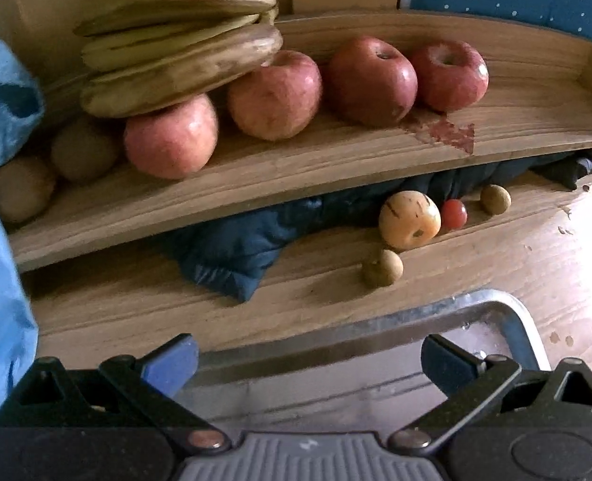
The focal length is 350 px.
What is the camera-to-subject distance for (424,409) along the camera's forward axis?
205 mm

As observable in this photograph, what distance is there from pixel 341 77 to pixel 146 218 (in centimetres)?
16.4

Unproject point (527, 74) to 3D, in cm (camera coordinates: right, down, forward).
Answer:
(26.0, -19.2, 30.0)

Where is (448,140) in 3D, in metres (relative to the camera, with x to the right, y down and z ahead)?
(0.118, -0.079, 0.248)

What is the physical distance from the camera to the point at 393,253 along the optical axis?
0.806ft

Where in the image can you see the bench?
(543, 256)

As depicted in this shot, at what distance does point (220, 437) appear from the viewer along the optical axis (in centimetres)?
5.9

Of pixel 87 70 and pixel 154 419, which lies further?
pixel 87 70

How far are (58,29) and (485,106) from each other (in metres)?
0.365

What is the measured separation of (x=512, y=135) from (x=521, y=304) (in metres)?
0.146

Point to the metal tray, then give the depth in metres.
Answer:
(514, 322), 0.224 metres

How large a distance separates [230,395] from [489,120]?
305mm

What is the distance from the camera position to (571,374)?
0.222ft

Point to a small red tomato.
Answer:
(454, 214)

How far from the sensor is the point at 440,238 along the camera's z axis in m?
0.278

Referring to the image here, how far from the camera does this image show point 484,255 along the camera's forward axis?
26.8cm

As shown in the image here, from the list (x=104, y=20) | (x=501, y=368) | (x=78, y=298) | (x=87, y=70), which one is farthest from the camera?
(x=78, y=298)

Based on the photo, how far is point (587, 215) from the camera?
0.285 m

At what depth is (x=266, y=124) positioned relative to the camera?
0.221 m

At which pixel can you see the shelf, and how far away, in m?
(354, 161), 0.236 m

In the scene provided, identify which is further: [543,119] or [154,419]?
[543,119]
